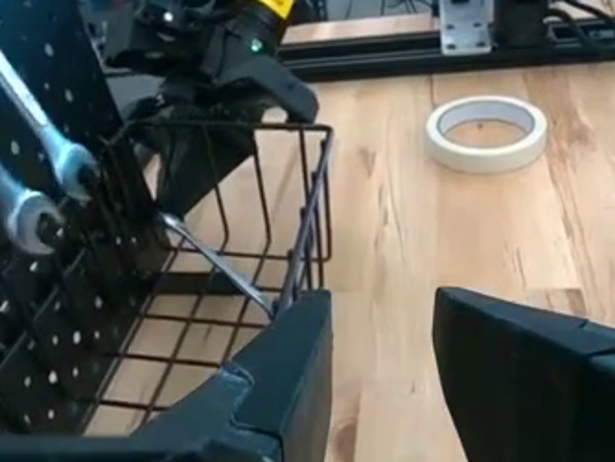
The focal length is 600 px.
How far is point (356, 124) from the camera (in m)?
0.578
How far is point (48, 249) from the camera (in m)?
0.266
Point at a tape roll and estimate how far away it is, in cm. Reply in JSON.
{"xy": [485, 107], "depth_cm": 54.7}
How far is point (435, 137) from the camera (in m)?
0.505
